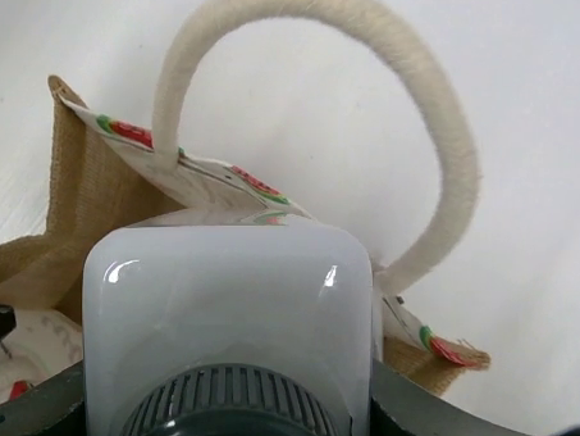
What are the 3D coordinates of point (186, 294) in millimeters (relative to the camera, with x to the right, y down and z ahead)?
(-19, 14, 88)

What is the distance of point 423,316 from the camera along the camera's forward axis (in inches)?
13.89

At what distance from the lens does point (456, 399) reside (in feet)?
1.130

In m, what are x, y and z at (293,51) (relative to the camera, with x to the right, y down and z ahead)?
(0.002, -0.121, 0.377)

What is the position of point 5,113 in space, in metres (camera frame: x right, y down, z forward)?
(-0.204, -0.076, 0.348)

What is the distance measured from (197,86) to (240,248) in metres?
0.298

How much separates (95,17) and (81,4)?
1.5cm

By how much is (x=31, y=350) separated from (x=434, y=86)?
0.686 feet

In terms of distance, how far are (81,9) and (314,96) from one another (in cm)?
18.4

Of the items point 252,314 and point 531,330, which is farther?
point 531,330

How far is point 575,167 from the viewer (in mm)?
381

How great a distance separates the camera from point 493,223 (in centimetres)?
36.8

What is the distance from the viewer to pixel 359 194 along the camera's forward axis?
363mm

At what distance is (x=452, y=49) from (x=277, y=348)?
0.355 metres

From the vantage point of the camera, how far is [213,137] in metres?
0.360

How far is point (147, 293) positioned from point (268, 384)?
0.027m

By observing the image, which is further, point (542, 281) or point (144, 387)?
point (542, 281)

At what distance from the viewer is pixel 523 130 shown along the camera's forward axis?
38.3 cm

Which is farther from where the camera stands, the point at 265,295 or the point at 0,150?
the point at 0,150

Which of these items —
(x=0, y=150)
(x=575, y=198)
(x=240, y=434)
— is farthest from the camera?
(x=575, y=198)

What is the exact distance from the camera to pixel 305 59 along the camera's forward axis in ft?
1.236

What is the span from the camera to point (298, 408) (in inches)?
2.96

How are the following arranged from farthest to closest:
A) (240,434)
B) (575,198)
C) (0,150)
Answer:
(575,198), (0,150), (240,434)
